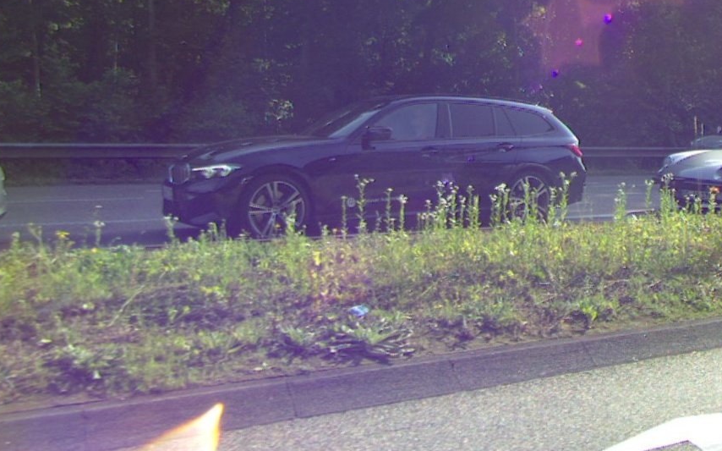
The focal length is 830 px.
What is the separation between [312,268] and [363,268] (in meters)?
0.41

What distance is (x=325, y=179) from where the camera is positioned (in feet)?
26.6

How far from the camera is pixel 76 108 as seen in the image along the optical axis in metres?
19.9

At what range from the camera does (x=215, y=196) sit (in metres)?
7.86

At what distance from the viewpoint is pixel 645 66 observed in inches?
1109

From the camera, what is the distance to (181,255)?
6192 mm

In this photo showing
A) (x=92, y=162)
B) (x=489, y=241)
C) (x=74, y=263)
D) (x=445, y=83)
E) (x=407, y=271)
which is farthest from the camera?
(x=445, y=83)

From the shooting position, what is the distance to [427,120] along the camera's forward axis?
9087mm

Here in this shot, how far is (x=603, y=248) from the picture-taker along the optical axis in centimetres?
701

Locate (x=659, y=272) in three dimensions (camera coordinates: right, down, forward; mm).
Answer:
(2504, 398, 6779)

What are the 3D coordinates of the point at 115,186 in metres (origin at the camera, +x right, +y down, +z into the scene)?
(-4.05, -0.67, 14.89)

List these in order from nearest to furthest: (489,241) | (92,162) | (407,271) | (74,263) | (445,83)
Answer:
(74,263) < (407,271) < (489,241) < (92,162) < (445,83)

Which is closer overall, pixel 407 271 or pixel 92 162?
pixel 407 271

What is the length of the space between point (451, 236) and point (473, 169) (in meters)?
2.49

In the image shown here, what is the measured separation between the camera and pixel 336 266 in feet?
20.9

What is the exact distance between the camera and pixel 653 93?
86.2 ft

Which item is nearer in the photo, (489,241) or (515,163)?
(489,241)

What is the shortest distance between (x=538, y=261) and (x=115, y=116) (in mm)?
15998

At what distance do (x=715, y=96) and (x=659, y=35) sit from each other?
627cm

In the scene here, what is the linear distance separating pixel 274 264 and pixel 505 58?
21349 millimetres

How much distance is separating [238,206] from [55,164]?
11.1 meters

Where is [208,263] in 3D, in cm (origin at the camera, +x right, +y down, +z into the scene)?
(-101, 24, 599)

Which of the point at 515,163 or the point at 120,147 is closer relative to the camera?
the point at 515,163
